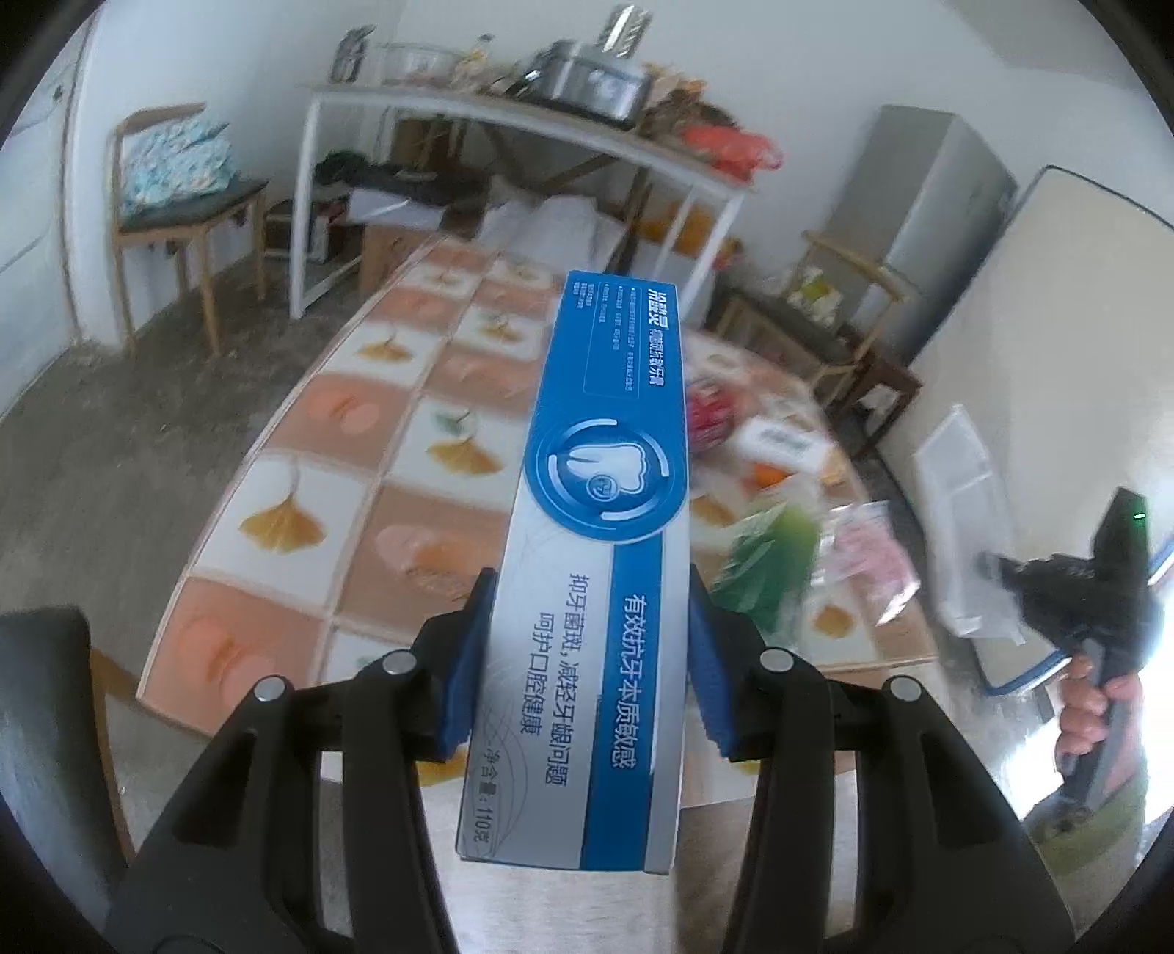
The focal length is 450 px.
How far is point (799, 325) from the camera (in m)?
1.308
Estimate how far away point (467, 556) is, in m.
0.253
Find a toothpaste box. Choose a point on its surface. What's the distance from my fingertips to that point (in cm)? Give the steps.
Where the fingertips would meet: pixel (587, 583), depth ≈ 13.1 cm
Toothpaste box: pixel (595, 558), depth ≈ 11.1 cm
Ahead = object depth - fingertip depth = 11.1 - 13.1 = -2.0 cm
Right of the fingertips ≈ 0.2 cm
Down from the fingertips ≈ -1.2 cm
Total distance = √(ahead² + right² + down²) = √((-2.0)² + 0.2² + (-1.2)²) = 2.3 cm
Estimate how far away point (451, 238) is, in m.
0.648
